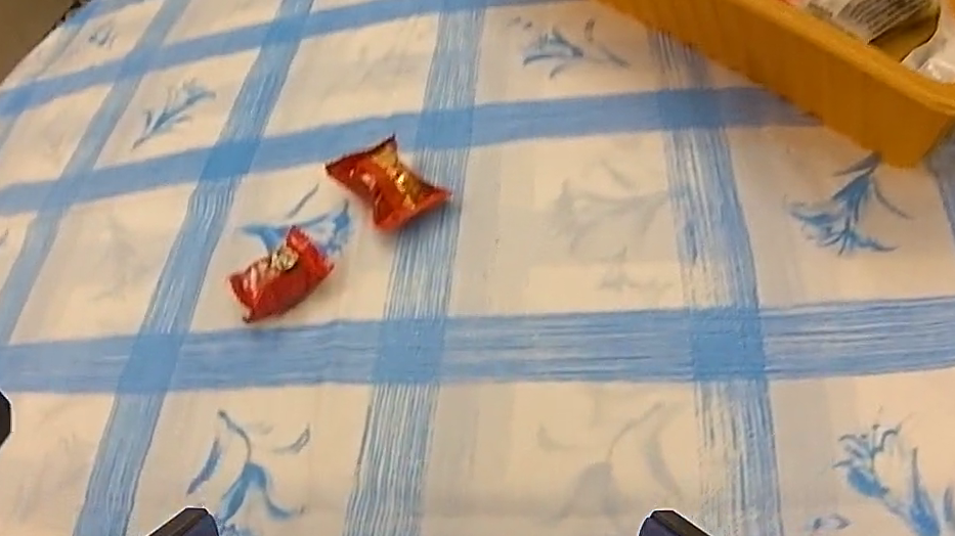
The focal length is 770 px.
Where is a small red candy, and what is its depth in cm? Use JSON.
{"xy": [268, 287], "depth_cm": 28.8}
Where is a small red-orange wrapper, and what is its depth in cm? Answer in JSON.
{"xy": [377, 172], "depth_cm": 30.6}
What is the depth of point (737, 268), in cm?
25.9
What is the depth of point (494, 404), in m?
0.25
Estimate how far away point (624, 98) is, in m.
0.32
